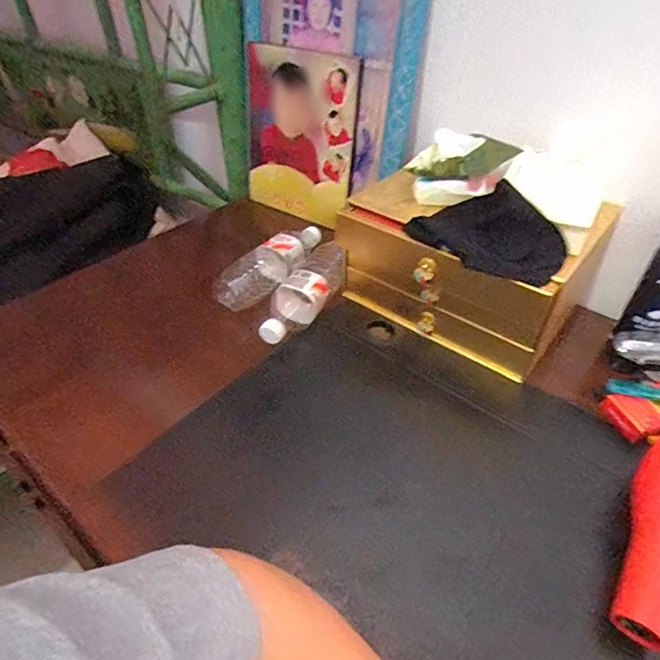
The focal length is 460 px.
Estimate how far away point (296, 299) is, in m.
0.675
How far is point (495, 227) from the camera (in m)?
0.507
